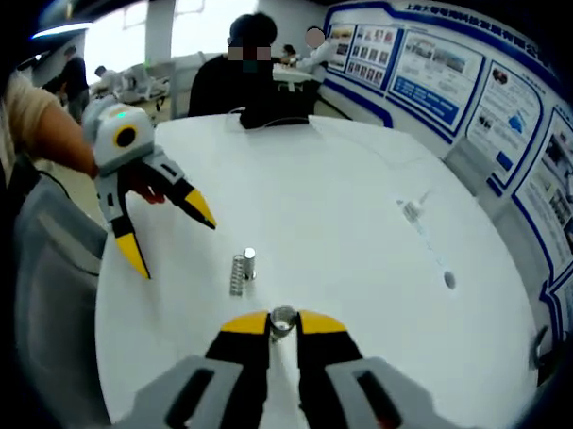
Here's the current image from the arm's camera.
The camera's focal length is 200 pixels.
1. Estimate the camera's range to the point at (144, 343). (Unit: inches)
Roughly 6.0 in
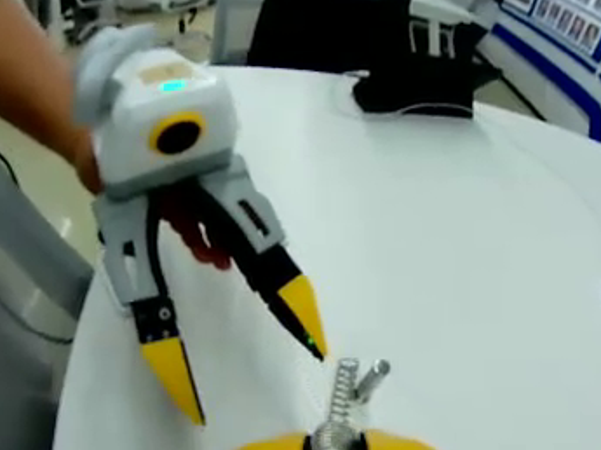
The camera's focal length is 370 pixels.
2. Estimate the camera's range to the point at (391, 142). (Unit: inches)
Roughly 19.9 in
